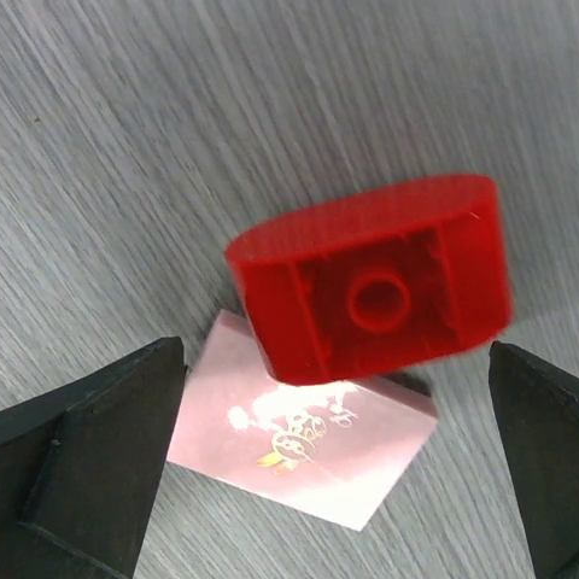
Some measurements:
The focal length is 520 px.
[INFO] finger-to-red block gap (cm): 4.8
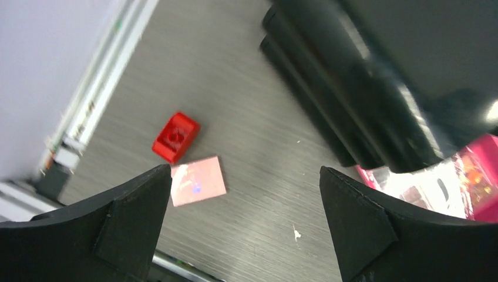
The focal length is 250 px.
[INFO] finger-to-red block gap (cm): 19.4
